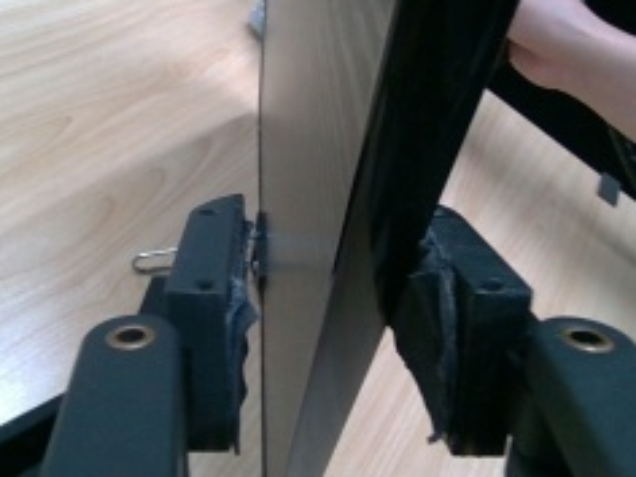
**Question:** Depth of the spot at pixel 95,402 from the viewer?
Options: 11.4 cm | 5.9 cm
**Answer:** 5.9 cm

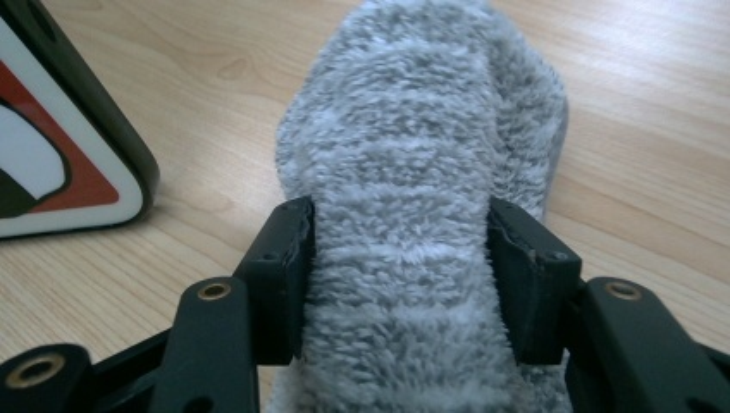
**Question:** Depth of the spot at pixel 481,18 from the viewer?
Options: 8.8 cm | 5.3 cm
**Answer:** 8.8 cm

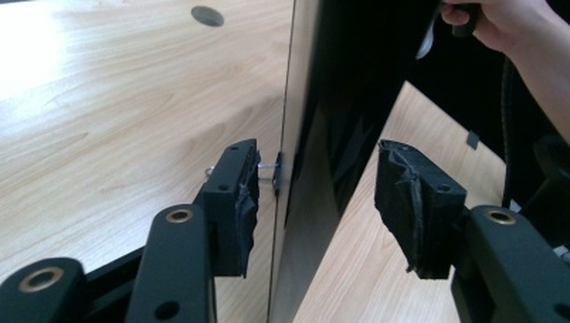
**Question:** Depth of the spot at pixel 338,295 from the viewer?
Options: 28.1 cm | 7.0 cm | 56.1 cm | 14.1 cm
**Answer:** 28.1 cm

